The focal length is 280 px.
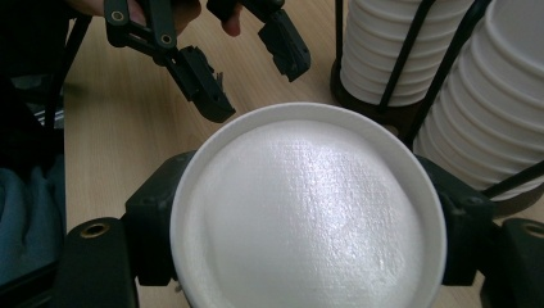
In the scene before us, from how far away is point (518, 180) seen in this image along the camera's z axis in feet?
0.516

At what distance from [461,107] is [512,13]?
0.169 feet

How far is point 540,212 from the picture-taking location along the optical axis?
207mm

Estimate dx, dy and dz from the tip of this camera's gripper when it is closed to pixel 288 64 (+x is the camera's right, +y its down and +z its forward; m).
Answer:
(0.003, -0.070, 0.088)

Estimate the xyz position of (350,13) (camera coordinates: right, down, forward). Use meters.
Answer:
(0.062, -0.109, 0.216)

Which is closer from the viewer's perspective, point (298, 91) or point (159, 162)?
point (159, 162)

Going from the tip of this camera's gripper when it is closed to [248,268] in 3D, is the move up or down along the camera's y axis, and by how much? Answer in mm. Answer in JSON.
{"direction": "down", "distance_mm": 21}

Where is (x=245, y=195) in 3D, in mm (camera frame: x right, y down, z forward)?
(-7, 11, 73)

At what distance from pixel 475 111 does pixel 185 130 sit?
9.35 inches

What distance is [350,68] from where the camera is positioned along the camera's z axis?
0.245m

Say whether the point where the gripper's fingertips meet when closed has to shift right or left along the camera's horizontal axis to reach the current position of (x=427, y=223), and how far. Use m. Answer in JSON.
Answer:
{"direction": "right", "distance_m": 0.030}

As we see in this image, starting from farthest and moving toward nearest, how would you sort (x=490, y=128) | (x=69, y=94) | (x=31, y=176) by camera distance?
(x=69, y=94), (x=31, y=176), (x=490, y=128)

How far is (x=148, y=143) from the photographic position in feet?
0.911

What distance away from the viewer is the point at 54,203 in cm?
26.9

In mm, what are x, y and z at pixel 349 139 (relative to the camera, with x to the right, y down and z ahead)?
(22, -4, 80)

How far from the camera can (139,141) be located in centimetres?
28.0

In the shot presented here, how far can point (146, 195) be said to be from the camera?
70 millimetres

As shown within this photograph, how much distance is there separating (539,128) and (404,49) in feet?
0.300

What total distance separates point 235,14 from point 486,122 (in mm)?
190

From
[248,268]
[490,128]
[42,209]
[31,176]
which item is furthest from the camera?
[31,176]

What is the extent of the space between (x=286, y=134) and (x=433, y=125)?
0.160 meters

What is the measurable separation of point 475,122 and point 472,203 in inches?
4.48

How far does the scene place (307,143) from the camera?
79 mm

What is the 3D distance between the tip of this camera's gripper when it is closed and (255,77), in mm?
216

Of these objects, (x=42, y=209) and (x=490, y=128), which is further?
(x=42, y=209)

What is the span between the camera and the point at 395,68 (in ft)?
0.682

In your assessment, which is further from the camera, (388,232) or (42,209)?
(42,209)
